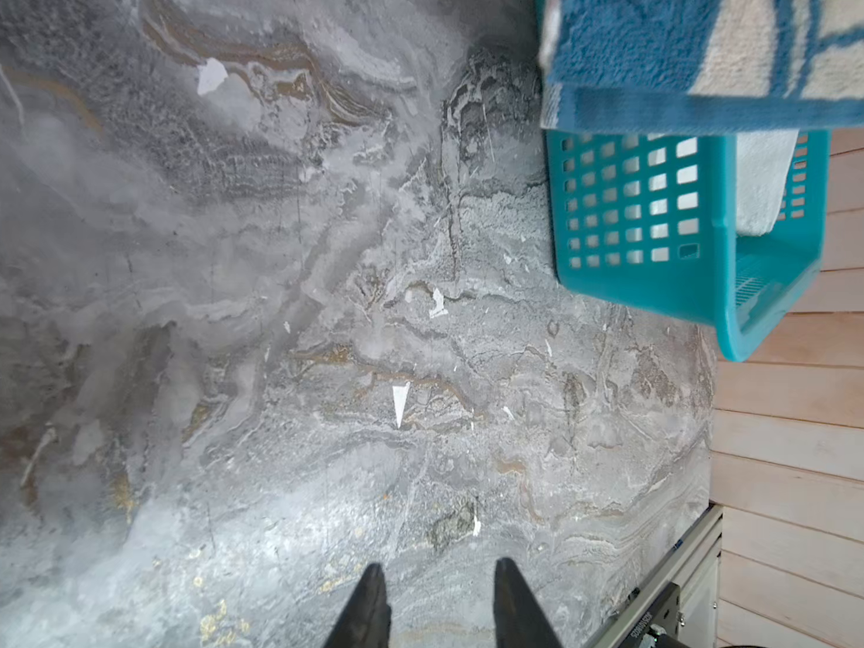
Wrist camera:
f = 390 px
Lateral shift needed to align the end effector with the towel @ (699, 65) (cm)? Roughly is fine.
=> It's 8 cm to the right.
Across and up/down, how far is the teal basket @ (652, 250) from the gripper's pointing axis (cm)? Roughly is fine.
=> Go 11 cm to the right and 4 cm up.
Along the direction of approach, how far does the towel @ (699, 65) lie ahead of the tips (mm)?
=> 89 mm forward.
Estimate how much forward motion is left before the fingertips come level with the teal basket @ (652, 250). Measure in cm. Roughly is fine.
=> Approximately 14 cm.
